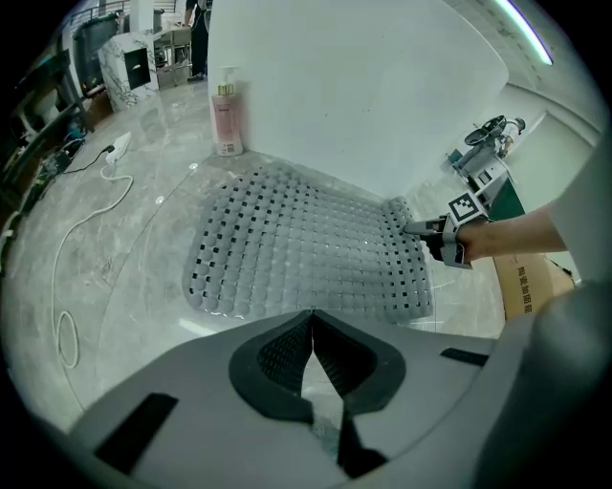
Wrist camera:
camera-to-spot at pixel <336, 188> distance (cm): 43
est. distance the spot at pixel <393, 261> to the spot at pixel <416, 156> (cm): 31
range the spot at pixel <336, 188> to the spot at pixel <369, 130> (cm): 19
